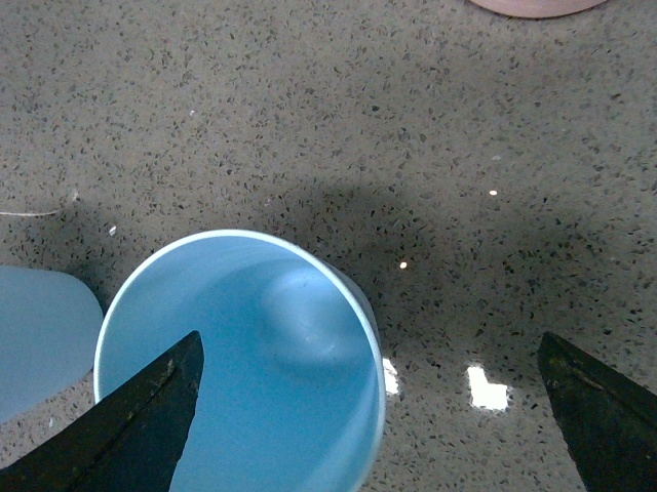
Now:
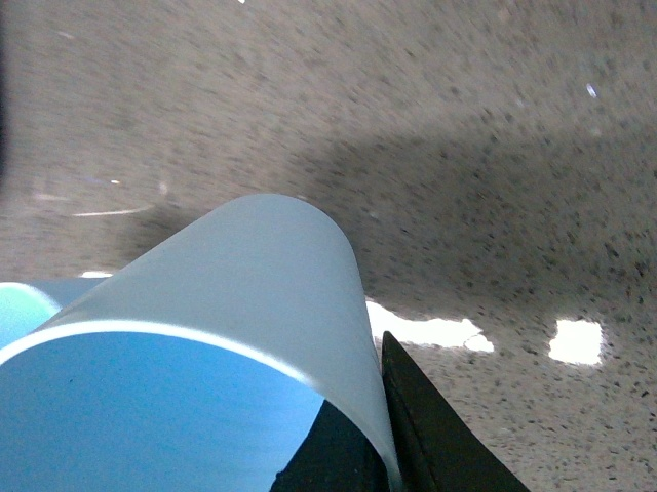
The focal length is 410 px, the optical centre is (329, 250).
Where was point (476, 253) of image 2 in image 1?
[388, 264]
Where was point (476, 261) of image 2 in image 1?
[387, 272]
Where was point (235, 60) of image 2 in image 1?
[163, 56]
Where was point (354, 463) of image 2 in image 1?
on the gripper
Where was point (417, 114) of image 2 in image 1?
[339, 126]
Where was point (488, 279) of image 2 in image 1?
[397, 290]
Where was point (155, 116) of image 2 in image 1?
[68, 102]
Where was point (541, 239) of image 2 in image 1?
[447, 253]
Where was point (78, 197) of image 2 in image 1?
out of view
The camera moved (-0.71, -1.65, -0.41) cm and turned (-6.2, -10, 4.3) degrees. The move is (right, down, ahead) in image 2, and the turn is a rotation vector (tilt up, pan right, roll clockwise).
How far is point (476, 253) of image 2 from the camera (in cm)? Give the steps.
In image 1: (388, 264)
Lens distortion: small
With the camera's turn undone = (388, 264) rotated by (6.2, 10, -4.3) degrees = (463, 212)
Disparity in y = 212 - 253 = -41 px
Pixels from centre = 212 - 250 = -38 px
Depth = (focal length · move down - pixels from centre · move ahead) / disparity = (410 · (-1.65) - (-38) · (-0.41)) / (-41) = (-676.5 - 15.58) / (-41) = -692.08 / (-41) = 16.9 cm
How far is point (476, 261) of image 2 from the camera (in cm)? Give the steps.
In image 1: (387, 272)
Lens distortion: small
With the camera's turn undone = (387, 272) rotated by (6.2, 10, -4.3) degrees = (463, 220)
Disparity in y = 220 - 261 = -41 px
Pixels from centre = 220 - 250 = -30 px
Depth = (focal length · move down - pixels from centre · move ahead) / disparity = (410 · (-1.65) - (-30) · (-0.41)) / (-41) = (-676.5 - 12.3) / (-41) = -688.8 / (-41) = 16.8 cm
